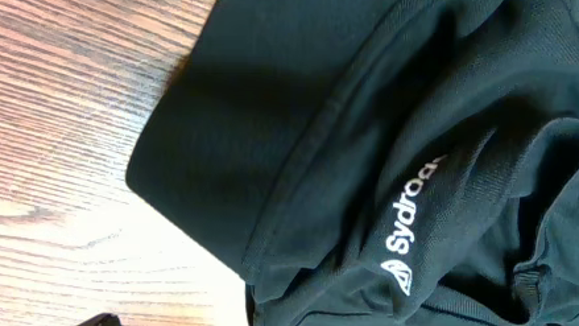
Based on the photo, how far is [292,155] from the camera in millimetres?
165

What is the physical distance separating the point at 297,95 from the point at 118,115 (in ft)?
0.259

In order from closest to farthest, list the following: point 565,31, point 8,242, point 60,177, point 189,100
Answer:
point 565,31, point 189,100, point 60,177, point 8,242

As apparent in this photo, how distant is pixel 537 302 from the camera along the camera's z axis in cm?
18.7

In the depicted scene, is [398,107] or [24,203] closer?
[398,107]

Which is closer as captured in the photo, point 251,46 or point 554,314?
point 251,46

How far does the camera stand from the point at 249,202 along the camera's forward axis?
166mm

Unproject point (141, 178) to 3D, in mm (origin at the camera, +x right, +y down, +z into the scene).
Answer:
(-57, 6, 172)

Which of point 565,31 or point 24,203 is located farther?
point 24,203

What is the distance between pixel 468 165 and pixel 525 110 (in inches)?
1.31

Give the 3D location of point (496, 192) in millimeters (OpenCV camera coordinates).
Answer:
(69, 10, 136)

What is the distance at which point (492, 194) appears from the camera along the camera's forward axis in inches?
5.38

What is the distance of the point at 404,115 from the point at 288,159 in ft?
0.156

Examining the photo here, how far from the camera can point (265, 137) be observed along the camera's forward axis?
16.6cm

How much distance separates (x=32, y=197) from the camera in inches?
8.42

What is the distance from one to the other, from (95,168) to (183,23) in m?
0.081

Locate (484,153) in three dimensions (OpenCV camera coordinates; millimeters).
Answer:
(66, -3, 139)

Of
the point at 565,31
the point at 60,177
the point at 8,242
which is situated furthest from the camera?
the point at 8,242

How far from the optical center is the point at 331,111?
165mm

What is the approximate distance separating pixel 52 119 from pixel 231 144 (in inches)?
3.29

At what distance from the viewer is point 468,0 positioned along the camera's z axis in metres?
0.146

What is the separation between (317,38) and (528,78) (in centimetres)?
7.8

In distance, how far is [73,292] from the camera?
0.248 meters
